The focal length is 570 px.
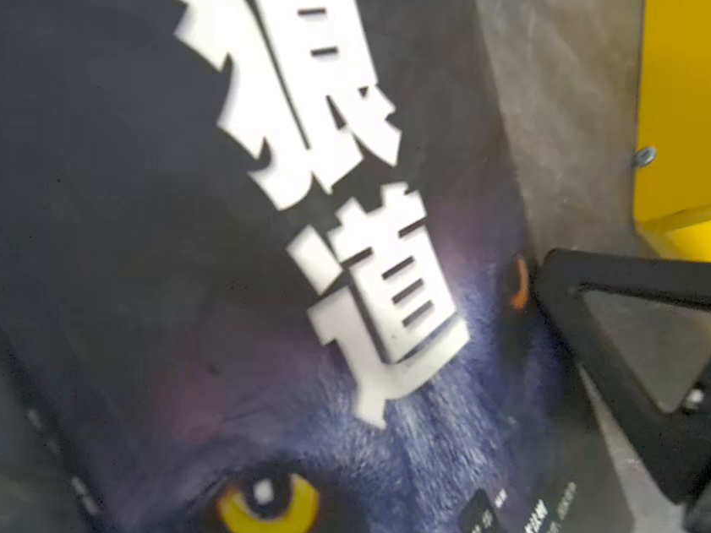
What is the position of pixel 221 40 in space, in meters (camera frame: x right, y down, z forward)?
(-0.024, -0.039, 0.119)

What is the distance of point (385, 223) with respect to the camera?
141 mm

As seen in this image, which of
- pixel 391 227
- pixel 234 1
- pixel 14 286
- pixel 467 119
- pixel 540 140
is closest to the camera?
pixel 14 286

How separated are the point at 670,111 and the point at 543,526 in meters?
0.22

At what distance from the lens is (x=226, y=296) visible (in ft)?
0.36

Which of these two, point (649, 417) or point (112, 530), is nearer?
point (112, 530)

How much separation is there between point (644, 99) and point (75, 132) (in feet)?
0.94

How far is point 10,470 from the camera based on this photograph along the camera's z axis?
0.10m

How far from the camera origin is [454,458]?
143 millimetres

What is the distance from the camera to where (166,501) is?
98 millimetres

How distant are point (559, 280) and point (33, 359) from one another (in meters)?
0.14

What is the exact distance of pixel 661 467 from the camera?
0.14m

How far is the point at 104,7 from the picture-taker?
0.349 feet

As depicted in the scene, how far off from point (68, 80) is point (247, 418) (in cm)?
5.8

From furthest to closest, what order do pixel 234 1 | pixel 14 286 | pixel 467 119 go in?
pixel 467 119, pixel 234 1, pixel 14 286

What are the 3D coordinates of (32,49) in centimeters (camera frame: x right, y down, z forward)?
(-4.6, -2.9, 9.9)

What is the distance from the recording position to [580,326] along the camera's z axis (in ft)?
0.55

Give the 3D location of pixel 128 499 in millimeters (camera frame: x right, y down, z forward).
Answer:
(-35, 35, 95)

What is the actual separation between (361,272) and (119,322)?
2.06 inches

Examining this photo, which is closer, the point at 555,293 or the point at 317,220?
the point at 317,220

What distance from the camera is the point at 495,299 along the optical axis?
167 mm

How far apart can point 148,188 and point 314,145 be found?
0.124 ft

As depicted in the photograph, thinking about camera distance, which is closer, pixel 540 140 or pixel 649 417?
pixel 649 417
